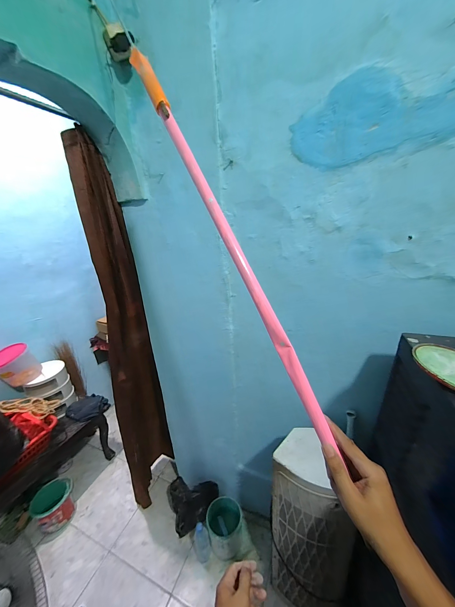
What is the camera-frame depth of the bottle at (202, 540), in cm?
109.6
